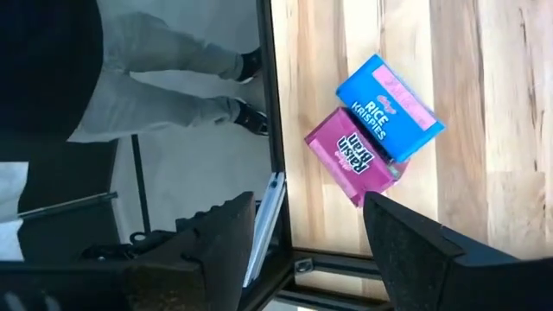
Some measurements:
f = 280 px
**Determine the displacement, expressed in the gripper frame, that brings the fingertips to the blue box seen at [390, 107]. Reply in plain English.**
In the end effector's own frame, reaching the blue box seen at [390, 107] takes a move of 6.5 cm to the right, 1.9 cm up and 9.8 cm forward.

**Is the closest approach of the TCP's axis to the magenta box seen at [350, 155] within 2 cm?**
No

**What's the depth to the magenta box seen at [350, 155]? Reply in plain English.**
The camera is separated from the magenta box seen at [350, 155] by 21.4 cm.

